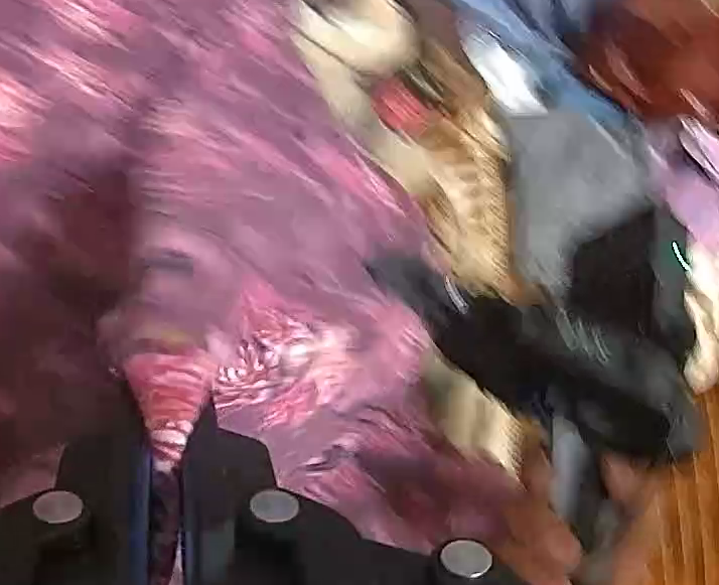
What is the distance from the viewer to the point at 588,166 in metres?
0.66

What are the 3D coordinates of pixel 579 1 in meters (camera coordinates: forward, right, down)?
(0.752, 0.328, -0.373)

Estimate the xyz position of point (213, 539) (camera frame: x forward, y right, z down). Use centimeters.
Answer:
(7.9, -1.8, 3.4)

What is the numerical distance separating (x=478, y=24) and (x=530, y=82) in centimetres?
11.8

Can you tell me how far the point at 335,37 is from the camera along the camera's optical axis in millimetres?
467

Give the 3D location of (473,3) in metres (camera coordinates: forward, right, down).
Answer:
(0.616, 0.140, -0.300)

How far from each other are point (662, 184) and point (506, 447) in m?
0.43

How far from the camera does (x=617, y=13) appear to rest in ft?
2.50

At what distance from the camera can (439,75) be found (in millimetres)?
537

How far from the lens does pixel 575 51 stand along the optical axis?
79.9 cm

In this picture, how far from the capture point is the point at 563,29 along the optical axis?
0.79 m

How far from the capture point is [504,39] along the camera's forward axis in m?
0.71

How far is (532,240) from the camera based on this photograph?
63.2cm

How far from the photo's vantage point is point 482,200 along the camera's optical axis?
59.2 cm
